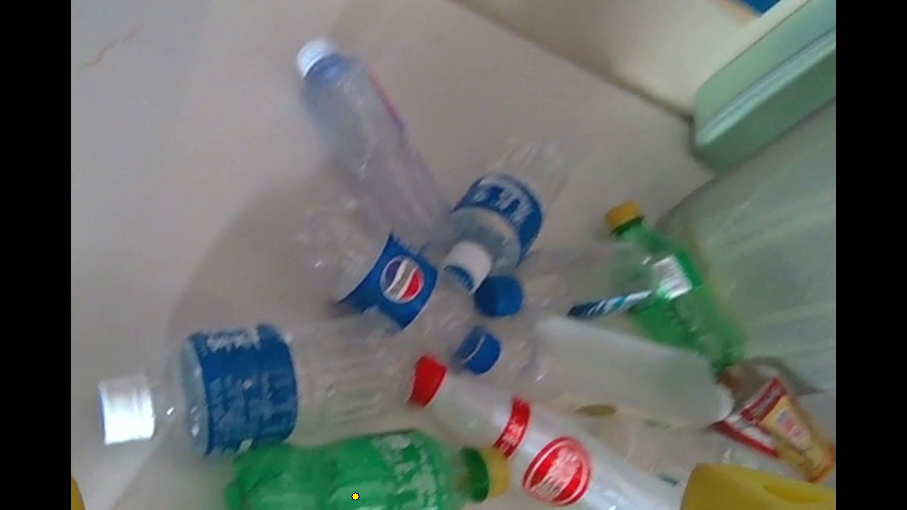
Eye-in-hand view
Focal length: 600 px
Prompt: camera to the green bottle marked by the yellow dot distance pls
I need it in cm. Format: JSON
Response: {"answer_cm": 29.1}

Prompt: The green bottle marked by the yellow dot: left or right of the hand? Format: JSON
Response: {"answer": "left"}

